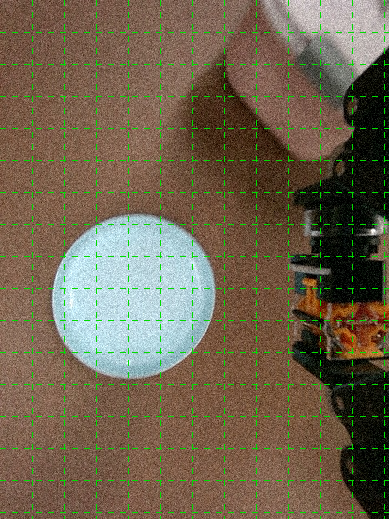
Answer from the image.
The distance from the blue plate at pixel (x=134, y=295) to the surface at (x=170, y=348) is 8 cm.
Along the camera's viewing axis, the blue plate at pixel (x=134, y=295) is 37 cm out.
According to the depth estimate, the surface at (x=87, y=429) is 36 cm from the camera.
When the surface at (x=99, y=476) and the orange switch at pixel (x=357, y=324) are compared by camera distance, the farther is the surface at (x=99, y=476).
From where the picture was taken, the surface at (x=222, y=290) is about 42 cm away.
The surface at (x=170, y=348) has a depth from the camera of 38 cm.
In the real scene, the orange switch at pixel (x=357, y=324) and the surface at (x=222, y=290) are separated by 29 cm, point to point.
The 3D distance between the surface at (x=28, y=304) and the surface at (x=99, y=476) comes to 22 cm.
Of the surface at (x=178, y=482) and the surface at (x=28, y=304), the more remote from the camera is the surface at (x=178, y=482).
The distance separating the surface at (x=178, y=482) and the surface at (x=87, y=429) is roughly 14 cm.
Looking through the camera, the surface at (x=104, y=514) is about 36 cm away.
